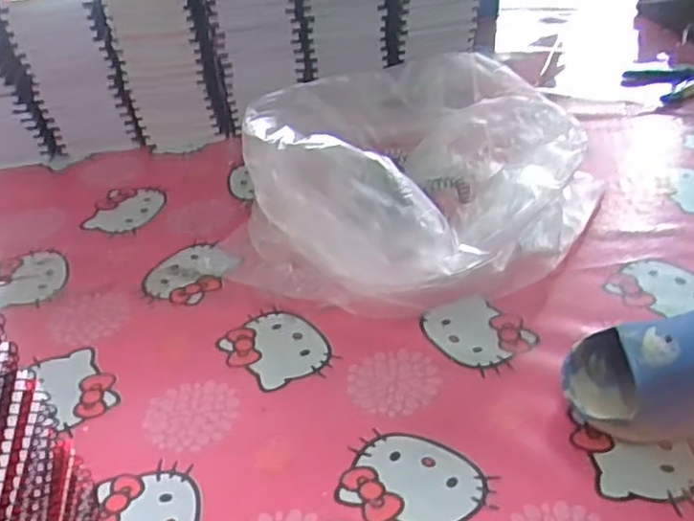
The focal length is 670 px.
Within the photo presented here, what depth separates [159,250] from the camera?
0.642 meters

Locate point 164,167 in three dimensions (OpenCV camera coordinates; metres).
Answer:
(-0.211, -0.108, 0.776)

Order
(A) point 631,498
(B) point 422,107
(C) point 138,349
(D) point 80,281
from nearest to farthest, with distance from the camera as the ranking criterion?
1. (A) point 631,498
2. (C) point 138,349
3. (D) point 80,281
4. (B) point 422,107

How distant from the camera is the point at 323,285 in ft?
1.871

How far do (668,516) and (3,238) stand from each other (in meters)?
0.624

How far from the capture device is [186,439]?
1.530 feet

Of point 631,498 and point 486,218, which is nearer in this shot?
point 631,498

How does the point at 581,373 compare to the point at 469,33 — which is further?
the point at 469,33

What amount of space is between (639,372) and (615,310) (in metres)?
0.114

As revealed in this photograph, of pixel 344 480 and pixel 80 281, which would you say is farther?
pixel 80 281

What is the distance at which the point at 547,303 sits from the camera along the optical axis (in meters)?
0.560

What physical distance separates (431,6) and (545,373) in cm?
45.5

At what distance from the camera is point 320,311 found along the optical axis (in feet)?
1.827

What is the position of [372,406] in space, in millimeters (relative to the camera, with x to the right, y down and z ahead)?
(18, 104, 479)

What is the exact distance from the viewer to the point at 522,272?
561mm

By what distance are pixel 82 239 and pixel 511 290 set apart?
0.415m

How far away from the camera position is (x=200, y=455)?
1.491 feet

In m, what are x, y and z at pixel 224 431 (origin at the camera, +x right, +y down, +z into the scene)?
(-0.086, 0.120, 0.470)

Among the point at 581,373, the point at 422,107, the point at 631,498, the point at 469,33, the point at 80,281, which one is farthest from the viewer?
the point at 469,33

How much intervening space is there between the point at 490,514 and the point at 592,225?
0.327 metres

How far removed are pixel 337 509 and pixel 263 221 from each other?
27.5cm

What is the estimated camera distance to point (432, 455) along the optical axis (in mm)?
442

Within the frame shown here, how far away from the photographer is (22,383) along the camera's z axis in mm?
300
